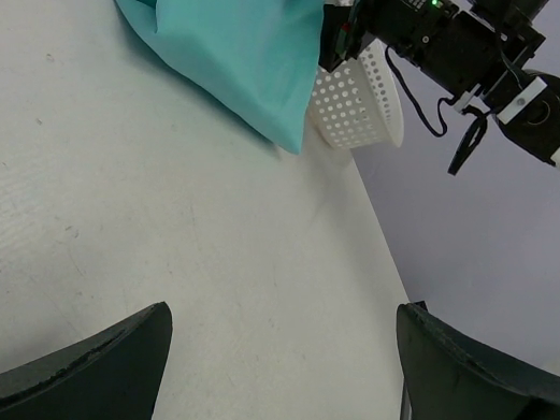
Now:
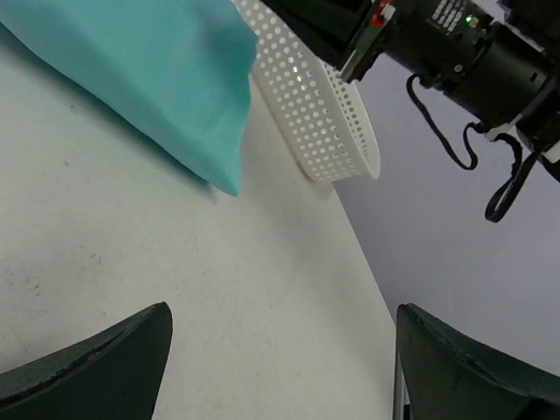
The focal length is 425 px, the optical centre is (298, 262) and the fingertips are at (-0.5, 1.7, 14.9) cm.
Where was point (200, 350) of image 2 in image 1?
[193, 333]
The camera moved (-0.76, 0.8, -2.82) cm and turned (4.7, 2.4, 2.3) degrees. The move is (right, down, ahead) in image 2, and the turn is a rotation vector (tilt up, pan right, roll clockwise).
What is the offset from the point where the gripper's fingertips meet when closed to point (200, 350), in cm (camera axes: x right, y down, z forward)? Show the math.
In image 1: (193, 333)
Lens distortion: small
Without the rotation = (193, 333) rotated by (-4.7, -2.4, -2.3) degrees = (176, 375)
Parallax in y = 375 - 350 = 25 px
Pixels from centre = 375 - 262 = 113 px
Depth = (focal length * move down - pixels from centre * move ahead) / parallax = (425 * 0.8 - 113 * (-2.82)) / 25 = (340 - (-318.66)) / 25 = 658.66 / 25 = 26.3 cm
Right of the camera = (x - centre x) * depth / focal length = (200 - 298) * 26.3 / 425 = -6.1 cm
Down from the camera = (y - centre y) * depth / focal length = (350 - 262) * 26.3 / 425 = 5.4 cm
Offset = (right, down, depth) - fingertips = (-6.1, 5.4, 26.3) - (-0.5, 1.7, 14.9) = (-5.6, 3.7, 11.4) cm
If I closed now, would that point be between the fingertips? no
